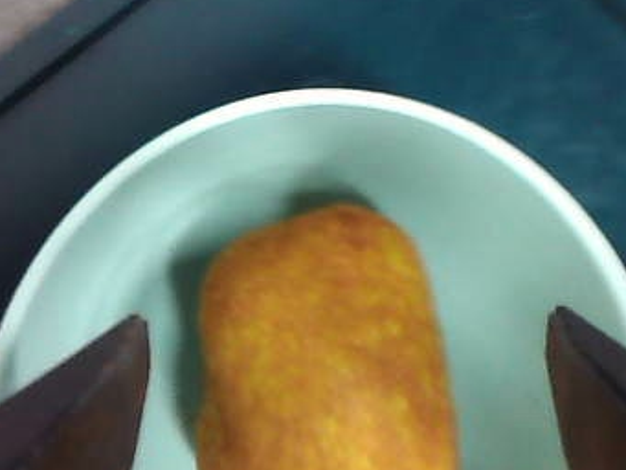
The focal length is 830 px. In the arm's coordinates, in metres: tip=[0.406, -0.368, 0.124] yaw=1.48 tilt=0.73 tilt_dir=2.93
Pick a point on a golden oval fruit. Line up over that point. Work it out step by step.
Golden oval fruit: at (329, 382)
Where the gripper would land: (334, 364)
Gap right in the image: about -0.002 m
Gap up in the image: about -0.003 m
Image right, in the arm's axes = (cos(yaw), sin(yaw)) = (cos(1.48), sin(1.48)) = (0.091, 0.996)
Image up, in the arm's axes = (-sin(yaw), cos(yaw)) = (-0.996, 0.091)
Move = gap right * image right + gap up * image up = -0.002 * (0.091, 0.996) + (-0.003) * (-0.996, 0.091) = (0.003, -0.002) m
Target = tip + move = (0.406, -0.368) + (0.003, -0.002) = (0.409, -0.370) m
Length of the move = sqrt(0.003^2 + (-0.002)^2) = 0.004 m
Lined up already (within 0.02 m)? 0.004 < 0.02, so yes
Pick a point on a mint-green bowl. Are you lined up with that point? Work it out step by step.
Mint-green bowl: at (522, 226)
Where the gripper would land: (334, 364)
Gap right in the image: about 0.040 m
Gap up in the image: about 0.029 m
Image right, in the arm's axes = (cos(yaw), sin(yaw)) = (cos(1.48), sin(1.48)) = (0.091, 0.996)
Image up, in the arm's axes = (-sin(yaw), cos(yaw)) = (-0.996, 0.091)
Move = gap right * image right + gap up * image up = 0.040 * (0.091, 0.996) + 0.029 * (-0.996, 0.091) = (-0.025, 0.042) m
Target = tip + move = (0.406, -0.368) + (-0.025, 0.042) = (0.381, -0.326) m
Length of the move = sqrt((-0.025)^2 + 0.042^2) = 0.049 m
Lined up (within 0.02 m)? 0.049 >= 0.02, so no
